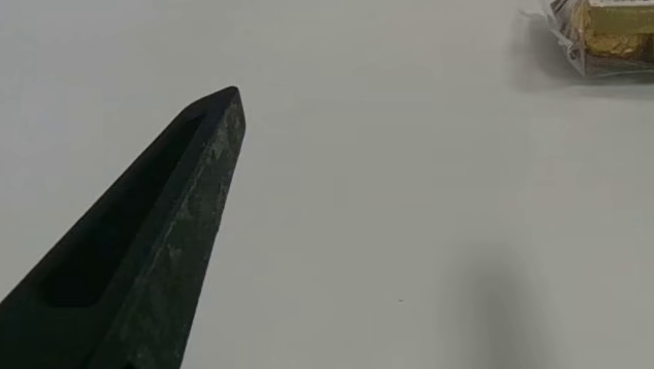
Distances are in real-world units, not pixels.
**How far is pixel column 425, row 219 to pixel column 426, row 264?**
About 1.7cm

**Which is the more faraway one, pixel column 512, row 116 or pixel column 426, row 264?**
Pixel column 512, row 116

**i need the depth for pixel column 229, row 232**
About 22.0cm

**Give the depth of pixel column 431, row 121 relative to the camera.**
About 23.9cm

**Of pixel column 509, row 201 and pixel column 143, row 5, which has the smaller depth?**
Pixel column 509, row 201

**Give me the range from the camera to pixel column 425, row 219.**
About 21.2cm

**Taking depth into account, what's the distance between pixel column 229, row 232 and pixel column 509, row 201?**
About 9.0cm

